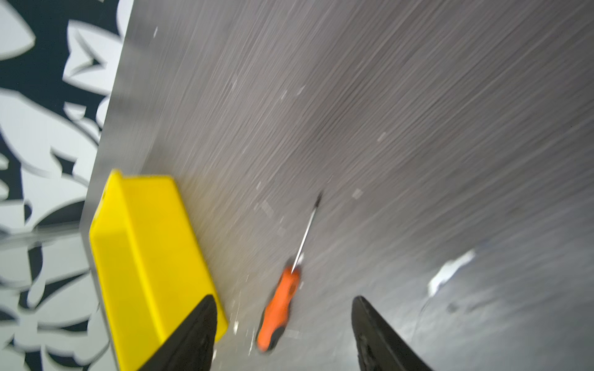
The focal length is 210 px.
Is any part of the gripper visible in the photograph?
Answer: Yes, at the bottom edge.
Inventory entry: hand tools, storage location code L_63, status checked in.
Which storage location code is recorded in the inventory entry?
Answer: The recorded storage location code is L_63.
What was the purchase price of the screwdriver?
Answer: The purchase price of the screwdriver cannot be determined from the photograph.
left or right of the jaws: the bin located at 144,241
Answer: left
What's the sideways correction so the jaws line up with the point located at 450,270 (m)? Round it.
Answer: right 0.10
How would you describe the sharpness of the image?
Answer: The image is rather soft and blurry overall.
